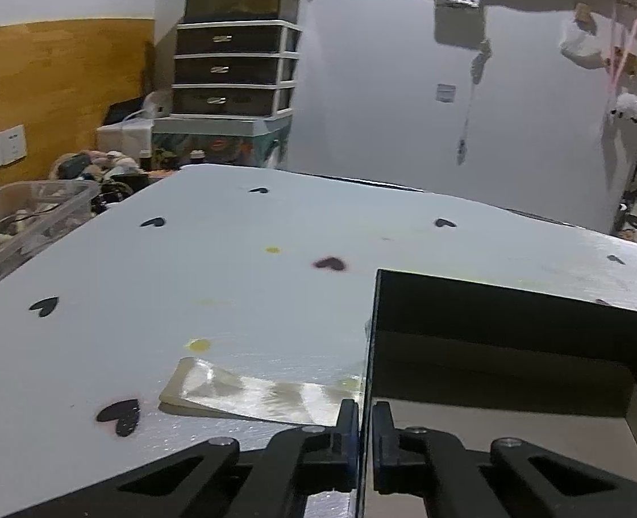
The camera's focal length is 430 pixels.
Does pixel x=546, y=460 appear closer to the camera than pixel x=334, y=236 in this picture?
yes
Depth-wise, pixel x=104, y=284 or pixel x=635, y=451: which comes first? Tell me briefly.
pixel x=635, y=451
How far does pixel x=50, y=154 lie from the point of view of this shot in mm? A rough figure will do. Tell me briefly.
Roughly 1009 mm from the viewpoint.
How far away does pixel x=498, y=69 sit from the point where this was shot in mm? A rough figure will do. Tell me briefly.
Around 1136 mm.
